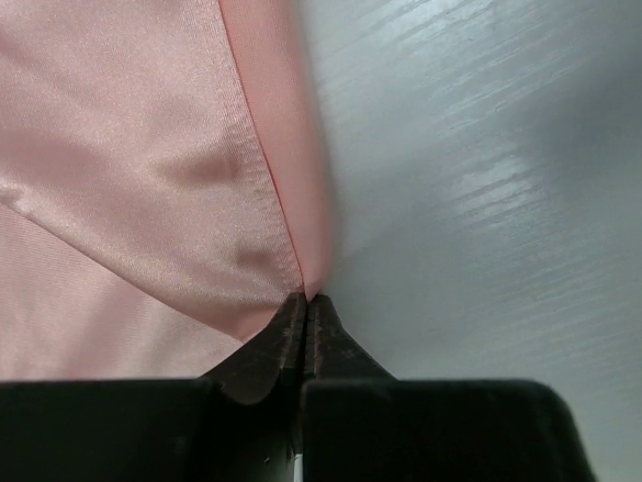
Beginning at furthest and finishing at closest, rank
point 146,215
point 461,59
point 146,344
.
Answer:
1. point 146,344
2. point 146,215
3. point 461,59

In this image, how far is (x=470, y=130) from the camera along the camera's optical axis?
0.128 meters

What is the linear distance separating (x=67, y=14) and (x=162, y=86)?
33 mm

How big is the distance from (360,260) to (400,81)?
0.187ft

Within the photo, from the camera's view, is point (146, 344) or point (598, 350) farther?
point (146, 344)

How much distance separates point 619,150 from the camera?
125 mm

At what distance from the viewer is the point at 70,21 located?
12.9 cm

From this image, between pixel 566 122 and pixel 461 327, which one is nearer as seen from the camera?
pixel 566 122

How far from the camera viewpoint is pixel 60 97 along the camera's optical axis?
0.453 feet

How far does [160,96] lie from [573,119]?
0.403 ft

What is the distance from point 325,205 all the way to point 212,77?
5.1 centimetres

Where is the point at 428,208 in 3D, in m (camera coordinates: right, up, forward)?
(0.034, 0.010, 0.137)

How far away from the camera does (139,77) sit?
132 mm

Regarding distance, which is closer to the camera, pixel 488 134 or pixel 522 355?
pixel 488 134

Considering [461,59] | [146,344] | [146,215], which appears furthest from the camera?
[146,344]

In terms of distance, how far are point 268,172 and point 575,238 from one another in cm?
10.0

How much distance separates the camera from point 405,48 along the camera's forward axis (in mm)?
123

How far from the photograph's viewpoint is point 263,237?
0.470 ft

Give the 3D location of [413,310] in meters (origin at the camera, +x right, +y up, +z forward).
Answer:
(0.032, -0.024, 0.149)

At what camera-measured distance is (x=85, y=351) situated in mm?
172

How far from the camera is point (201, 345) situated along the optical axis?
164 mm

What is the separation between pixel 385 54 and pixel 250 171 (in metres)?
0.053

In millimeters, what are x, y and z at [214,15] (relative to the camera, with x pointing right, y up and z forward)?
(-30, 64, 124)
